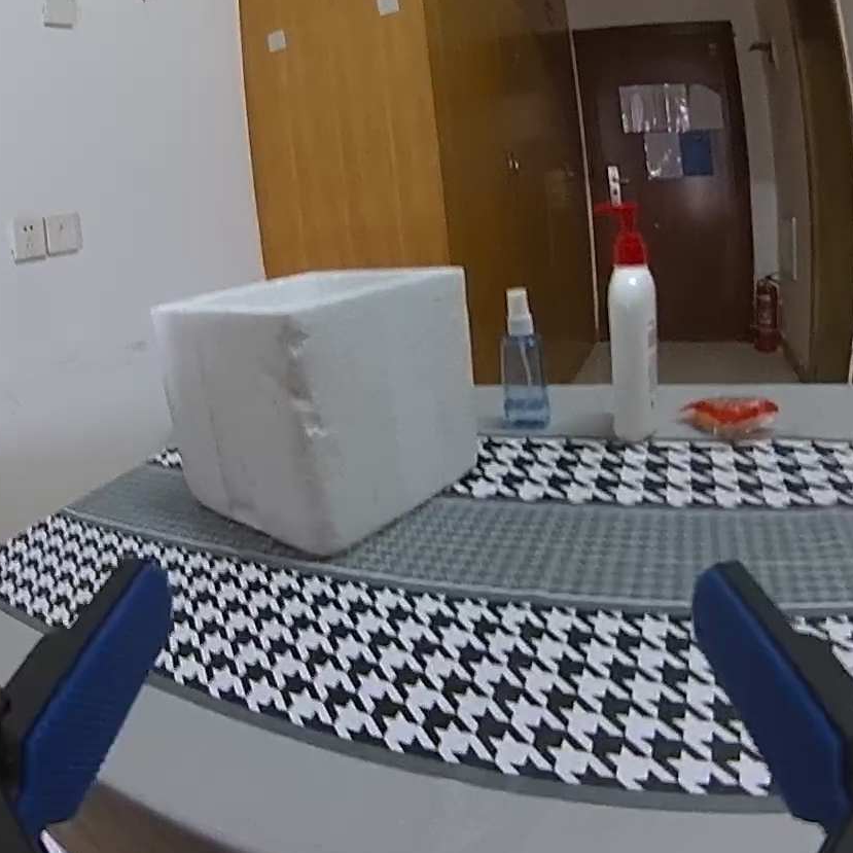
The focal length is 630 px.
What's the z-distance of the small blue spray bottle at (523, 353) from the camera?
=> 56.9 cm
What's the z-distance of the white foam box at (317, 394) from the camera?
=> 36.6 cm
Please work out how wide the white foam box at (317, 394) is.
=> 23.6 cm
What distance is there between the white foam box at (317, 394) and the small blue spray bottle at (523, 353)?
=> 25.4 cm
